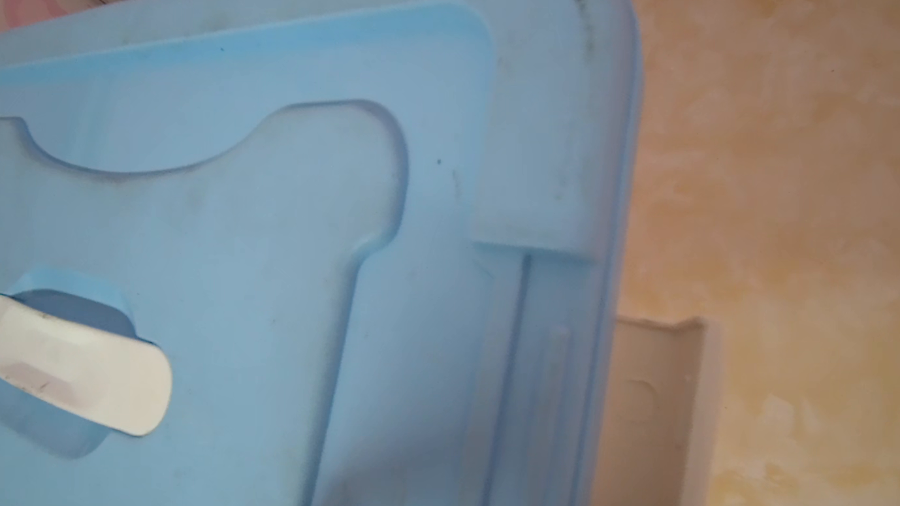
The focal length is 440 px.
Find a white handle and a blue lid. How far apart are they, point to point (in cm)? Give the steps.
White handle: at (97, 372), depth ≈ 13.7 cm
Blue lid: at (297, 171), depth ≈ 11.4 cm
Difference across the image ≈ 8.7 cm
Depth difference = 13.7 − 11.4 = 2.3 cm
Distance = √(difference across the image² + depth difference²) = √(8.7² + 2.3²) = 9.0 cm
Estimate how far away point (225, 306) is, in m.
0.119
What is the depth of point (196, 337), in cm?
12.3
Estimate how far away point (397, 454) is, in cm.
8.7
